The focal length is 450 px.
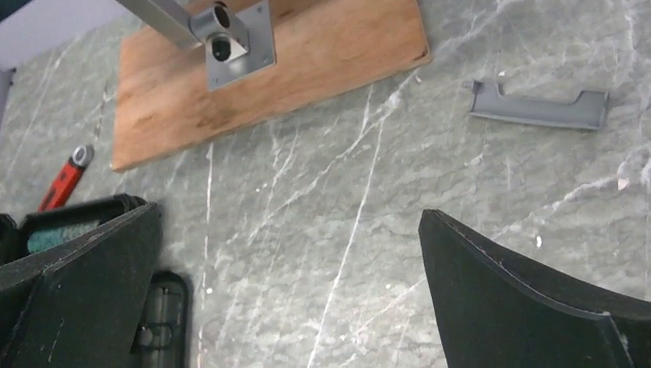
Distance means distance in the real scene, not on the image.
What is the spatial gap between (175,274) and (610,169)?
430 mm

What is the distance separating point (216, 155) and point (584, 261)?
39.0 centimetres

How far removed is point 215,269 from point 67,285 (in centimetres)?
41.7

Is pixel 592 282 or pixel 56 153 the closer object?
pixel 592 282

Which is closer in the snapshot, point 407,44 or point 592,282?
point 592,282

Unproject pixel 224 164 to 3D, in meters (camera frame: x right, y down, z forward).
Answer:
(-0.121, -0.023, 0.528)

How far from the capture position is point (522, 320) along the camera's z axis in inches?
3.18

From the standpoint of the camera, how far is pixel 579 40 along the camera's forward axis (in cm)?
38.8

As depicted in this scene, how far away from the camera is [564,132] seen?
1.232 feet

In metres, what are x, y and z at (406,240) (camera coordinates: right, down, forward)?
(0.073, 0.050, 0.410)

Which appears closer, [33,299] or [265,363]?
[33,299]

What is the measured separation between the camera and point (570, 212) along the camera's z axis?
0.359 metres

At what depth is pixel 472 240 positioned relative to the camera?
0.372 feet

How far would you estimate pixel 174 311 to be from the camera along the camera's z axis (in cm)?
48.0

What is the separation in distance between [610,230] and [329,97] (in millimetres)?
280

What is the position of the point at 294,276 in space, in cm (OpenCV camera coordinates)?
(-3.2, 9.1, 45.0)

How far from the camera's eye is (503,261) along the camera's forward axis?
0.322 feet

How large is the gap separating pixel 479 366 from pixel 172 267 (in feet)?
1.560

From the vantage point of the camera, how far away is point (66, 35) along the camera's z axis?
76.2 centimetres

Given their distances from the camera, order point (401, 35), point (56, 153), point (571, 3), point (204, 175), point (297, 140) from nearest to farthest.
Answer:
point (571, 3) → point (401, 35) → point (297, 140) → point (204, 175) → point (56, 153)

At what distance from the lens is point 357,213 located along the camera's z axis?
0.437 metres

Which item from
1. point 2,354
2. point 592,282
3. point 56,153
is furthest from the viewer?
point 56,153

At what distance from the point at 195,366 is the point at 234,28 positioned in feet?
1.244
